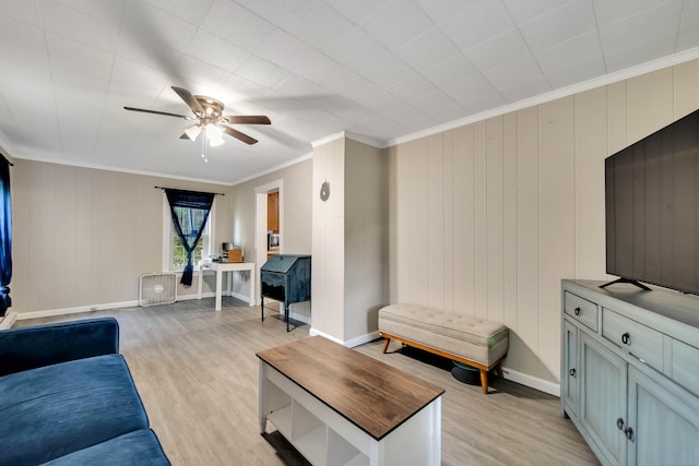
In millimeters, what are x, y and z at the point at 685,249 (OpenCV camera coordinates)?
(1489, 73, 1215)

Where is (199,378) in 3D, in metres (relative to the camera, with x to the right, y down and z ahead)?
(-1.41, 1.37, 2.58)

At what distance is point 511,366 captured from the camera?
2.53 m

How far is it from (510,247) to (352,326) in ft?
6.36

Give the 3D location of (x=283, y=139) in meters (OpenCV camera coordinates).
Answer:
(-0.86, -1.23, 3.58)

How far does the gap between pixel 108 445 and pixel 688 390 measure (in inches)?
84.2

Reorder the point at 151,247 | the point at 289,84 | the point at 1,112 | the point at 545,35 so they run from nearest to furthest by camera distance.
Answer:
the point at 545,35, the point at 289,84, the point at 1,112, the point at 151,247

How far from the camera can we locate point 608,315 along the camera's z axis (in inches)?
56.4

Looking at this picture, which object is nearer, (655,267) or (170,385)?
(655,267)

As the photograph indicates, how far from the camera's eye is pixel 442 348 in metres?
2.55

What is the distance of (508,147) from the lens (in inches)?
103

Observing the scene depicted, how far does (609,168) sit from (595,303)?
92cm

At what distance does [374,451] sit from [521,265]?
2.13 meters

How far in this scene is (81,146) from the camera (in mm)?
3902

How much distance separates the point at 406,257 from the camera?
3.42 metres

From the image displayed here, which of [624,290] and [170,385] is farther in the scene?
[170,385]

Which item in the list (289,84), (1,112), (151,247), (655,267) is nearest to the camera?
(655,267)

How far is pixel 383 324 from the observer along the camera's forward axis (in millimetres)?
3068

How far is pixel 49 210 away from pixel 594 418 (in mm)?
7096

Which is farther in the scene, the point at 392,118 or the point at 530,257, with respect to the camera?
the point at 392,118

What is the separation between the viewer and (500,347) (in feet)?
7.91

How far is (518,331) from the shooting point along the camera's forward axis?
250 centimetres

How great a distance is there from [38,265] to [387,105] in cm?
588
